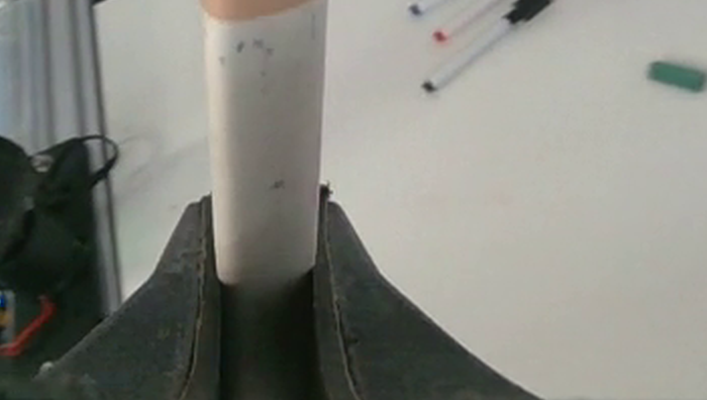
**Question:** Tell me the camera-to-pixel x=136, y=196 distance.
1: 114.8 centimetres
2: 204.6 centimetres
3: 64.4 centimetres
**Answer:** 3

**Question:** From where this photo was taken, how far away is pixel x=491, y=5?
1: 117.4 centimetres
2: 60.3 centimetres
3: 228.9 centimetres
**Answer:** 2

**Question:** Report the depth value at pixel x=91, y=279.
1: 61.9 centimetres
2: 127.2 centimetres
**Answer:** 1

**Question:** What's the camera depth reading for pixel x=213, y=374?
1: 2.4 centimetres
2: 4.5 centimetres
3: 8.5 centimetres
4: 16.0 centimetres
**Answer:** 3

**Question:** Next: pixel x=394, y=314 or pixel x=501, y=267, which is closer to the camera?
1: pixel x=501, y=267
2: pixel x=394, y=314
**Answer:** 2

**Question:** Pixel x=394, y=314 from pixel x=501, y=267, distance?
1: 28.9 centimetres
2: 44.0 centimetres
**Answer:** 2

